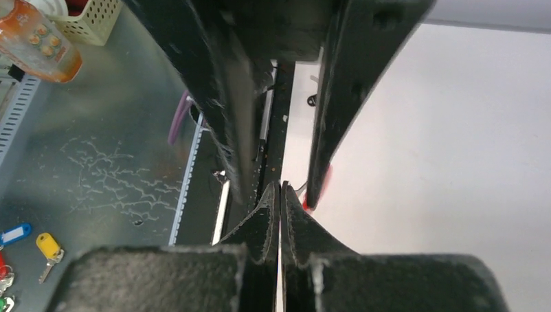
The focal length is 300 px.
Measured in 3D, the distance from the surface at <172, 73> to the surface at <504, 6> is 0.714 meters.
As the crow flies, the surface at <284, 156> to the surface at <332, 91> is 0.419 meters.
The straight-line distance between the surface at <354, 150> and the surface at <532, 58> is 0.425 meters.
